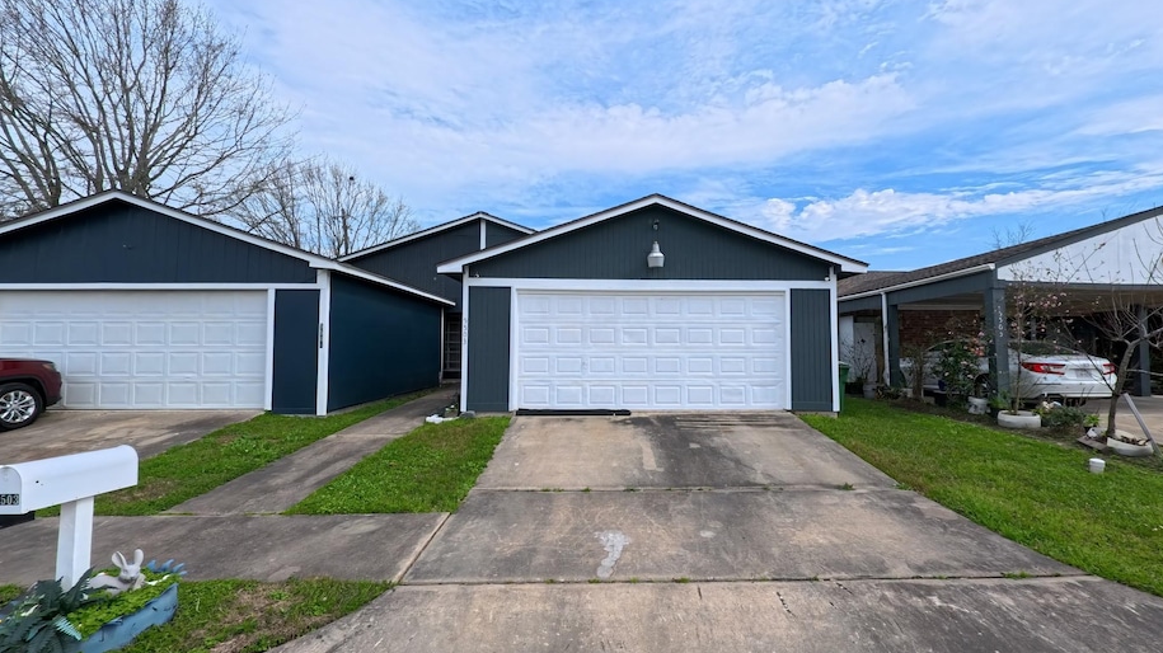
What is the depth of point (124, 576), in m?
2.55
